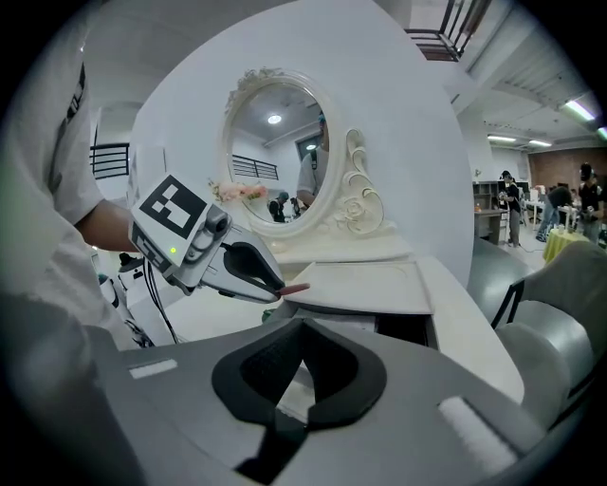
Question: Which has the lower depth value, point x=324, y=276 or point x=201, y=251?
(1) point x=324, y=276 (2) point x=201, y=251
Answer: 2

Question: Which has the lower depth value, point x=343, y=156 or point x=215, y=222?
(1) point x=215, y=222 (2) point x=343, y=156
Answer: 1

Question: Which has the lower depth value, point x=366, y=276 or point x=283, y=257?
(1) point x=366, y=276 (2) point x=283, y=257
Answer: 1

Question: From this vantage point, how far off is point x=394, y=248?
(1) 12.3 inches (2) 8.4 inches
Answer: 1

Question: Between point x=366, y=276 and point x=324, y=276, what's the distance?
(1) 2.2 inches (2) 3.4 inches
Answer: 2

